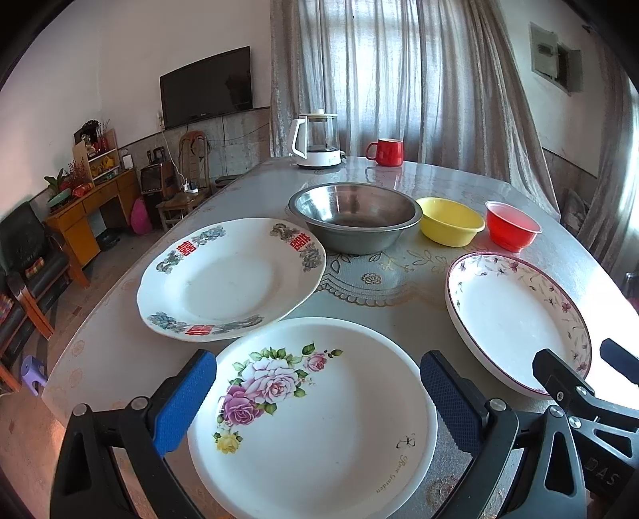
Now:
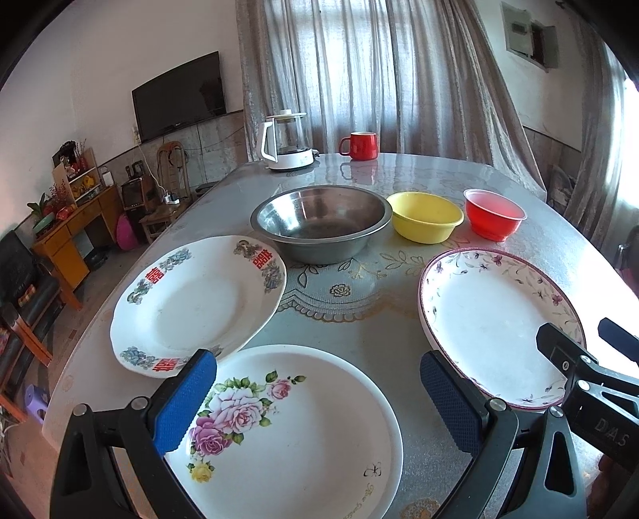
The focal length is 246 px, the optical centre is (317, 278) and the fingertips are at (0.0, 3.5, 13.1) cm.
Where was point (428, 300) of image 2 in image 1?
[453, 293]
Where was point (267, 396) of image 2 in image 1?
[303, 367]
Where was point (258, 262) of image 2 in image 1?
[296, 244]
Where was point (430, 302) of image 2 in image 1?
[455, 295]
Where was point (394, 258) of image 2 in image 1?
[421, 256]
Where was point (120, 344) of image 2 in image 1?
[147, 308]
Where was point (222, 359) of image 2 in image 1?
[260, 328]
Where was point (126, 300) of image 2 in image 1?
[155, 269]
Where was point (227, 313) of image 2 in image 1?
[261, 289]
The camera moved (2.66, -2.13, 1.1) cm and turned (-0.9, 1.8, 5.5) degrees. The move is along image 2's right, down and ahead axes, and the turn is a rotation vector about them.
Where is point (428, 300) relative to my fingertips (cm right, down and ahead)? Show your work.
Same point in image 1: (453, 293)
Lens distortion: noticeable, but triangulation still works here
With the camera's turn undone = (453, 293) rotated by (0.9, -1.8, -5.5) degrees = (444, 276)
Shift in y = 276 - 300 = -24 px
Pixels from centre = 276 - 278 = -2 px
Depth = (focal length * move down - pixels from centre * move ahead) / shift = (246 * (-2.13) - (-2) * 1.1) / (-24) = (-523.98 - (-2.2)) / (-24) = -521.78 / (-24) = 21.7 cm
Right of the camera ~ 10.7 cm
Down from the camera ~ 2.1 cm
Offset = (right, down, depth) - fingertips = (10.7, 2.1, 21.7) - (0.0, 3.5, 13.1) = (10.7, -1.4, 8.6) cm
Between the fingers? no
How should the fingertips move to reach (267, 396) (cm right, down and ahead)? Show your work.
Same point in image 1: (303, 367)
Lens distortion: too large to triangulate
Estimated depth ~ 15.8 cm
Right of the camera ~ -3.5 cm
Down from the camera ~ 8.4 cm
Offset = (right, down, depth) - fingertips = (-3.5, 8.4, 15.8) - (0.0, 3.5, 13.1) = (-3.5, 4.9, 2.7) cm
Between the fingers? no
